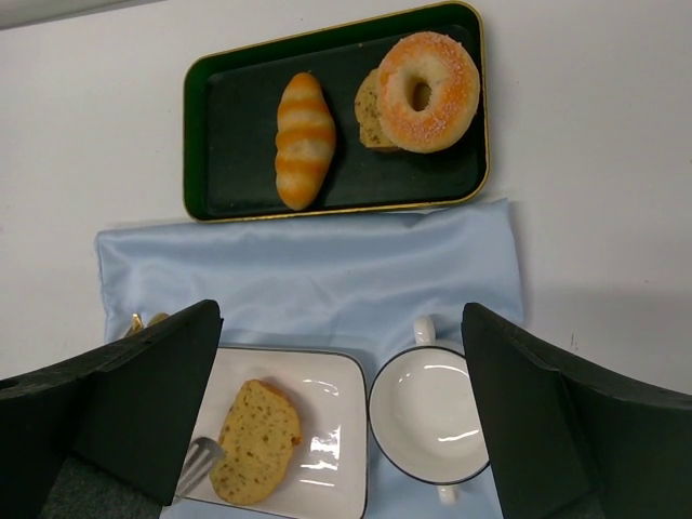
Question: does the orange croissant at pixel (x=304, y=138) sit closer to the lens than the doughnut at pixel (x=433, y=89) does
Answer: no

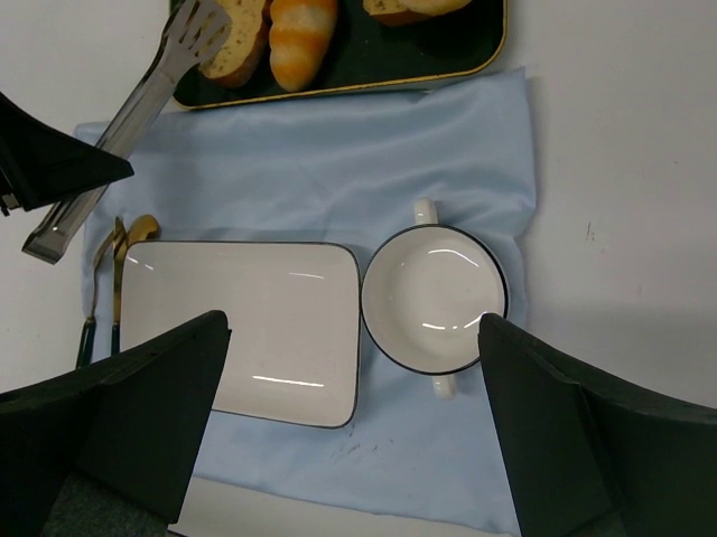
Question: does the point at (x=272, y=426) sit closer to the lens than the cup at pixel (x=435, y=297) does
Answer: no

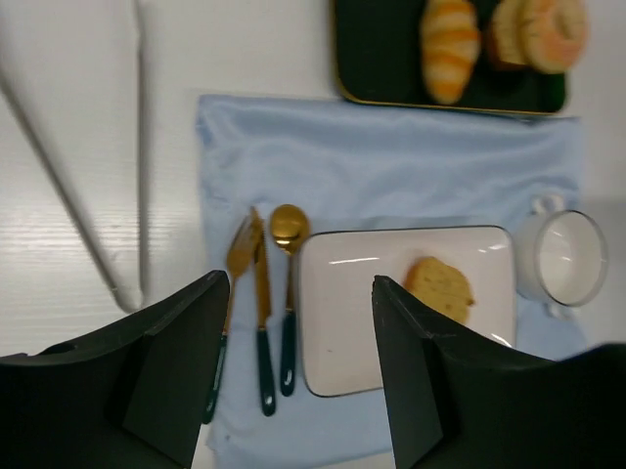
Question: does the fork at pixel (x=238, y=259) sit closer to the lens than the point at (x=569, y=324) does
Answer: yes

